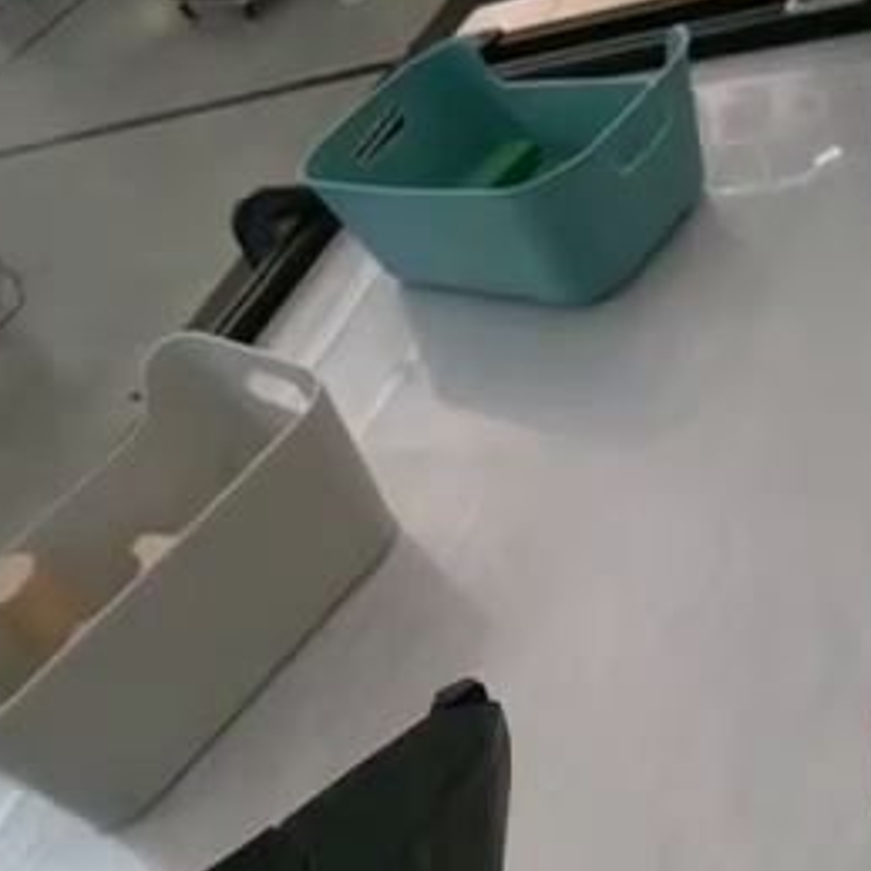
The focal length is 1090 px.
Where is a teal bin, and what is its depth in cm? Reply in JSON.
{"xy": [452, 203], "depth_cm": 53.2}
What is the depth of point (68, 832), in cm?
44.5
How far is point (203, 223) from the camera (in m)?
3.074
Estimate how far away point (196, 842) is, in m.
0.414
